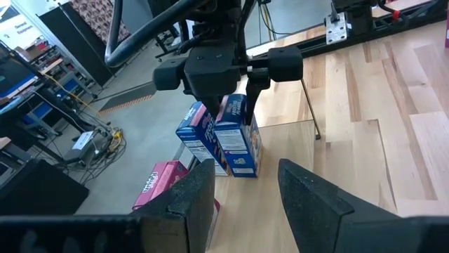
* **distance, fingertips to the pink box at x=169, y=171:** 205 mm.
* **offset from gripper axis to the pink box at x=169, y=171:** 84 mm left, 96 mm down.
